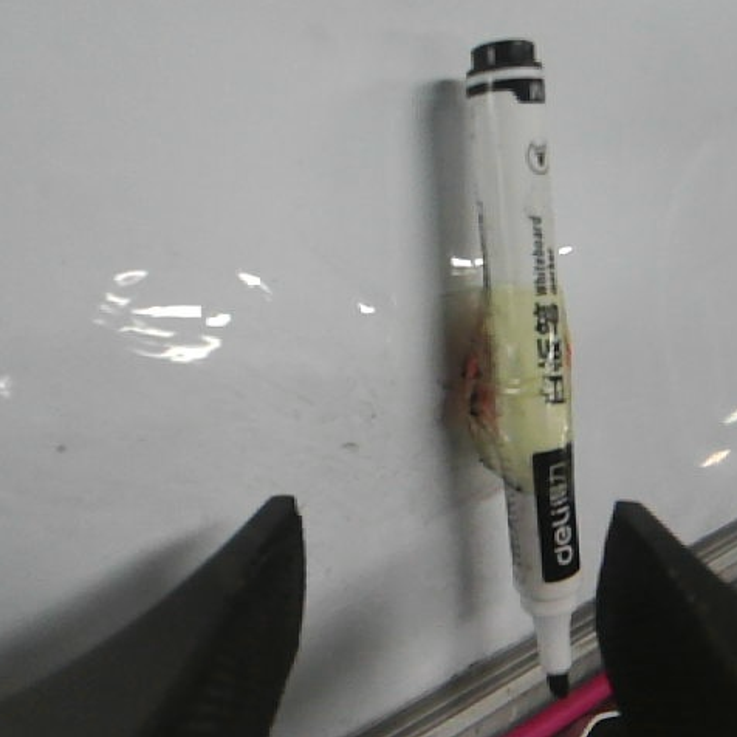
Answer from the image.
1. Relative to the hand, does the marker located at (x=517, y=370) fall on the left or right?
Right
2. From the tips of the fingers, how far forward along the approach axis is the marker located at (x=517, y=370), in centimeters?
4.2 cm
